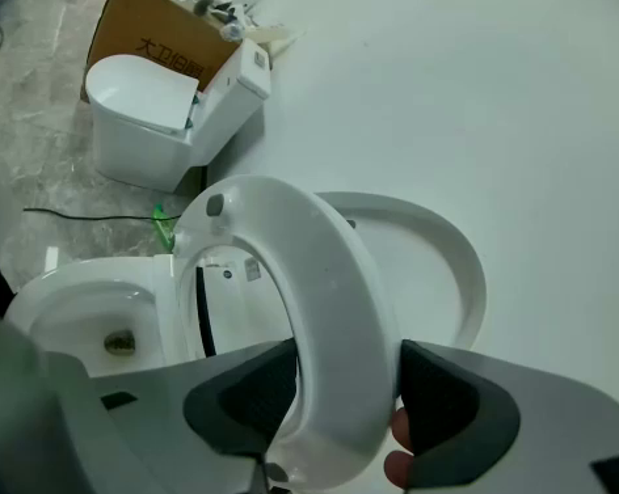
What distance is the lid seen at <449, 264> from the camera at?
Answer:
25.4 centimetres
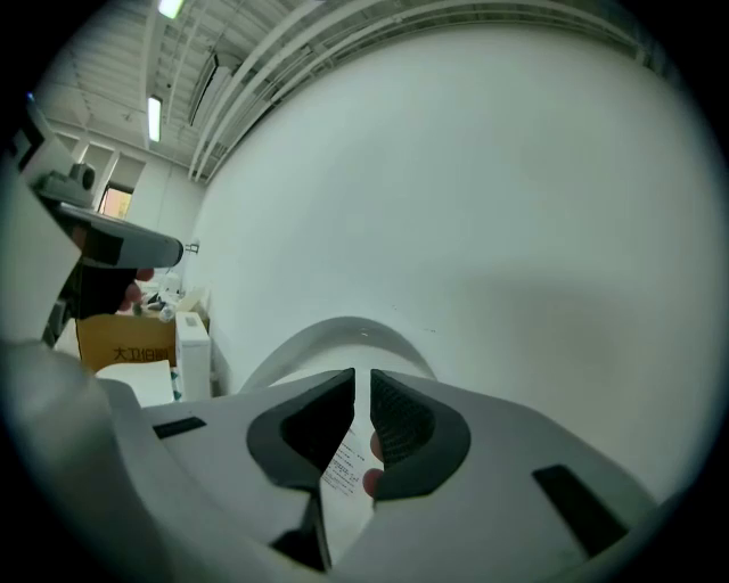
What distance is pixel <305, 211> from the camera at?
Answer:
44.1 centimetres
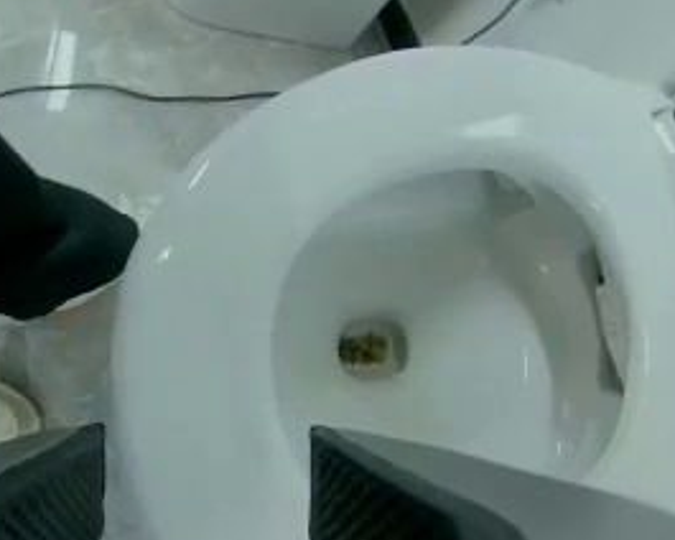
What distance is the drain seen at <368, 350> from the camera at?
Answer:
48.9 centimetres
